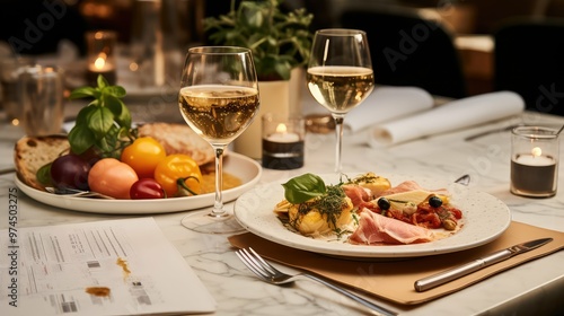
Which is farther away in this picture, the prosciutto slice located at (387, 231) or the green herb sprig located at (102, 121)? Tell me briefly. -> Farther: the green herb sprig
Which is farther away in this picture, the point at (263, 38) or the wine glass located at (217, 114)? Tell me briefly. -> Farther: the point at (263, 38)
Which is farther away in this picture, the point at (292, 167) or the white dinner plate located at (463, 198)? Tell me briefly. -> Farther: the point at (292, 167)
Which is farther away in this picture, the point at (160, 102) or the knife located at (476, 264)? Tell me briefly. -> Farther: the point at (160, 102)
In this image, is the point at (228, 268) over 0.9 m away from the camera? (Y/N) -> Y
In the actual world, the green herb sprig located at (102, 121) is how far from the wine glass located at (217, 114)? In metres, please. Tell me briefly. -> 0.2 m
